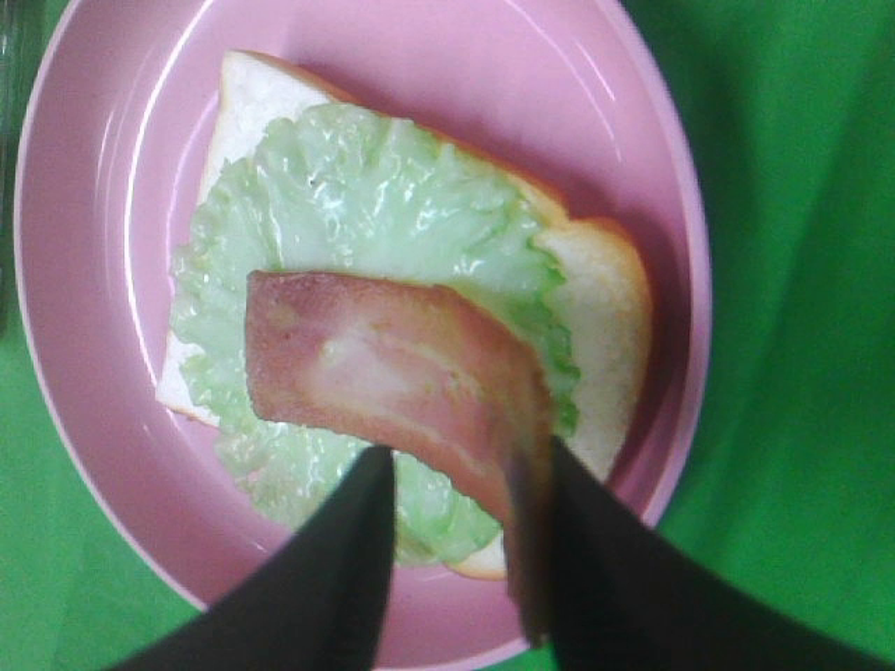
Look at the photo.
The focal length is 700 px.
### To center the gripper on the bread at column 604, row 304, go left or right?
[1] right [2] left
[1]

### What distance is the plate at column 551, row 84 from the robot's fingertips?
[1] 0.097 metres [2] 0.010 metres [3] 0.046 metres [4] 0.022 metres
[1]

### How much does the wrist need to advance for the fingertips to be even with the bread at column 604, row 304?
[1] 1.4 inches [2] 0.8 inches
[1]

